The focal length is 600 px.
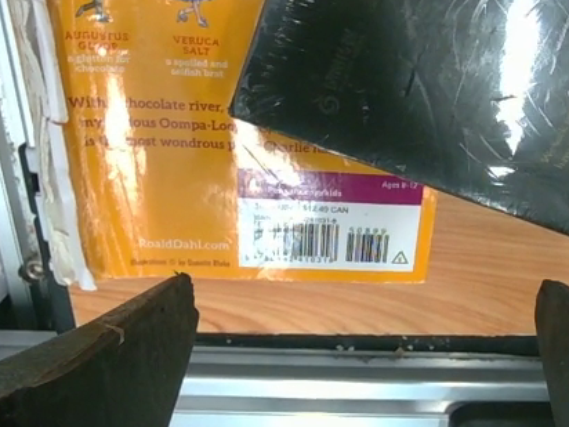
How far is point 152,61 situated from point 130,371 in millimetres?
105

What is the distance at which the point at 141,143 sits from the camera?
0.645 feet

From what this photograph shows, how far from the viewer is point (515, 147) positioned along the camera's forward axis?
17.1 cm

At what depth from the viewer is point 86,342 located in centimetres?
10.5

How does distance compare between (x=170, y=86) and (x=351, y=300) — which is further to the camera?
(x=351, y=300)

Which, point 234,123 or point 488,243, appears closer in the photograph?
point 234,123

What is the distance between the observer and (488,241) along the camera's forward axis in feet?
0.71

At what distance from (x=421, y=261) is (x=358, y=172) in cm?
4.2

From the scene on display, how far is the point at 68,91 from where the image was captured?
0.19 m

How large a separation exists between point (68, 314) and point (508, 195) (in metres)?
0.20

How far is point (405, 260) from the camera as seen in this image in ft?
0.69

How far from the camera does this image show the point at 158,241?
21.1 cm

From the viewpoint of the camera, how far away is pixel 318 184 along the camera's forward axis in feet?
0.66

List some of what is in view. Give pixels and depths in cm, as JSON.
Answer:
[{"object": "orange paperback", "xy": [177, 90], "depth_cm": 18.9}]

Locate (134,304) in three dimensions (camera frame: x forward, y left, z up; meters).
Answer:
(0.124, 0.029, -0.018)

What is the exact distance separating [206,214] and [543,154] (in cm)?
11.1

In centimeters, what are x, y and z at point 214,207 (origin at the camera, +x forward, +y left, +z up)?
(20.6, 2.3, 0.2)

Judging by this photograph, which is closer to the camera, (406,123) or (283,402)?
(406,123)
